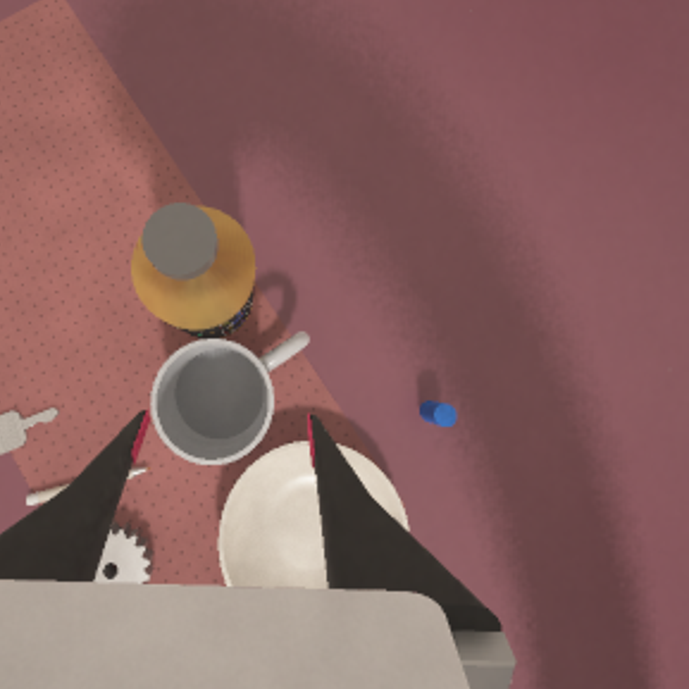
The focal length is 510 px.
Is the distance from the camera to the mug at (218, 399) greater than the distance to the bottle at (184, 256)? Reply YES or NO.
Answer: YES
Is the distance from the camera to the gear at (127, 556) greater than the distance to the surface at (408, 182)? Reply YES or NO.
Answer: NO
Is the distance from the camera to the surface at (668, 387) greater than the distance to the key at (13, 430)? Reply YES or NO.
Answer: YES
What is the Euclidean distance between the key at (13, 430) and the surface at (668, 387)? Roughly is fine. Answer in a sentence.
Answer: The distance of the key at (13, 430) from the surface at (668, 387) is about 49 cm.
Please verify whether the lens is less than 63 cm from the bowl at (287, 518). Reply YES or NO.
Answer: YES
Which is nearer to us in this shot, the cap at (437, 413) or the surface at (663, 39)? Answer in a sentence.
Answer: Between the cap at (437, 413) and the surface at (663, 39), the one closer to the camera is the cap at (437, 413).
